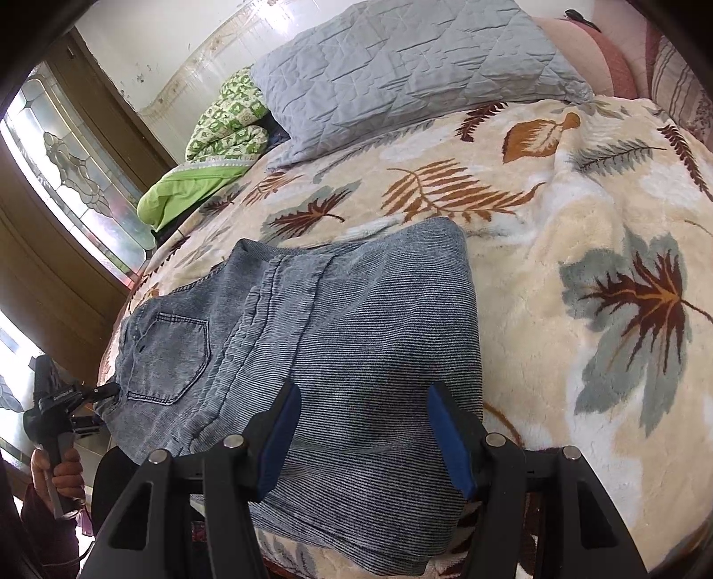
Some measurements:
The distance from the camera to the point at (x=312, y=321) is 6.6 inches.
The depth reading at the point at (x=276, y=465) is 3.1 inches.
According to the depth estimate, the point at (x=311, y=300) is 7.1 inches from the camera.
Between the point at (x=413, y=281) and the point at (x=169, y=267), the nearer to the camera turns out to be the point at (x=413, y=281).
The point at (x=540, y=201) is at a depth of 6.5 inches.
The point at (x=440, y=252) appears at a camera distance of 5.8 inches.
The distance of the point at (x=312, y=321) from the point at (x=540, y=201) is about 7.6 inches.
